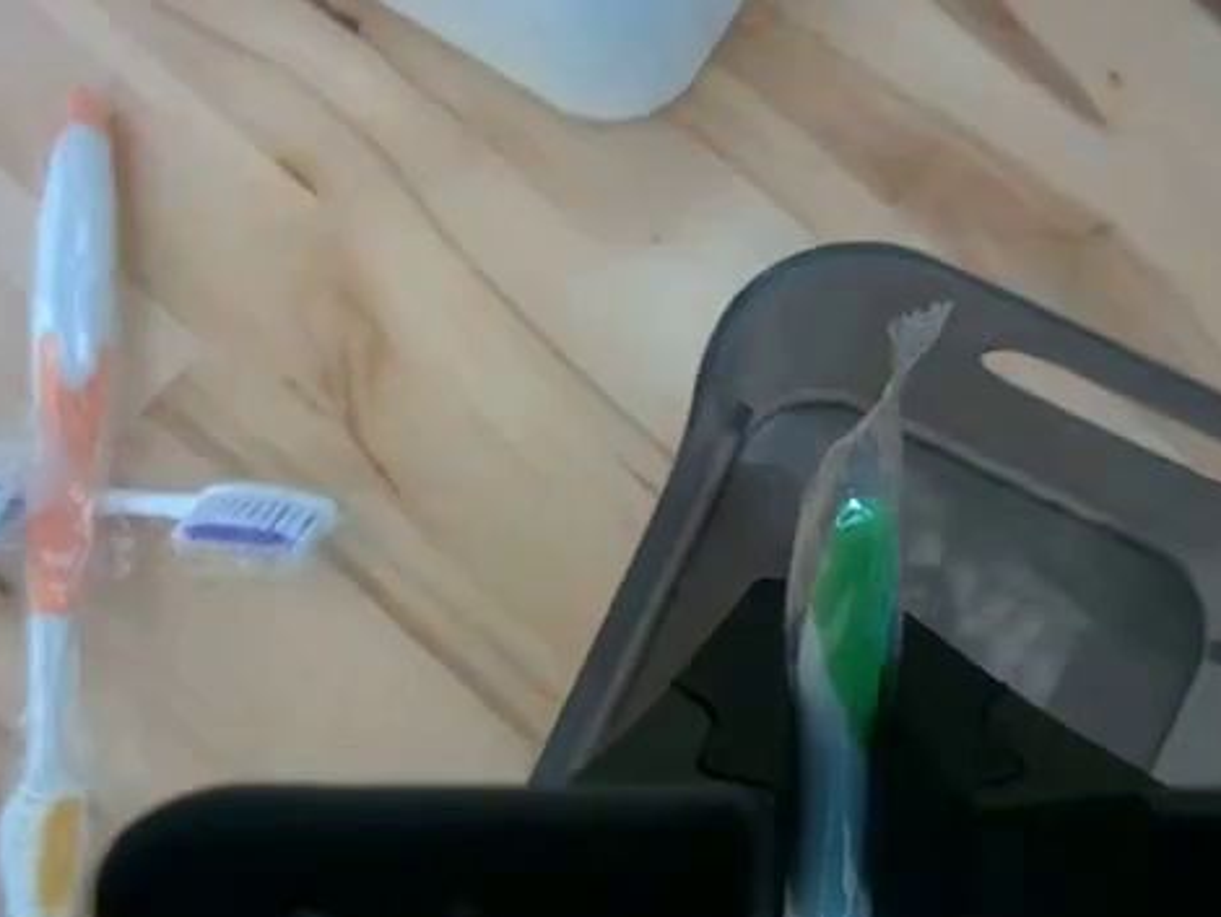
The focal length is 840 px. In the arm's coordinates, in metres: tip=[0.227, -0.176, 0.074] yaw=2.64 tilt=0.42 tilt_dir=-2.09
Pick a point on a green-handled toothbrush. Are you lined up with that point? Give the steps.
Green-handled toothbrush: at (848, 603)
Where the gripper would land: (776, 576)
Gap right in the picture ≈ 0.002 m
Gap up in the picture ≈ 0.003 m
Picture right, in the arm's axes = (cos(yaw), sin(yaw)) = (cos(2.64), sin(2.64)) = (-0.877, 0.481)
Picture up, in the arm's axes = (-sin(yaw), cos(yaw)) = (-0.481, -0.877)
Move = gap right × picture right + gap up × picture up = 0.002 × (-0.877, 0.481) + 0.003 × (-0.481, -0.877) = (-0.003, -0.002) m
Target = tip + move = (0.227, -0.176) + (-0.003, -0.002) = (0.224, -0.178) m
Distance to move = √((-0.003)² + (-0.002)²) = 0.004 m
Lined up (within 0.02 m)? 0.004 < 0.02, so yes
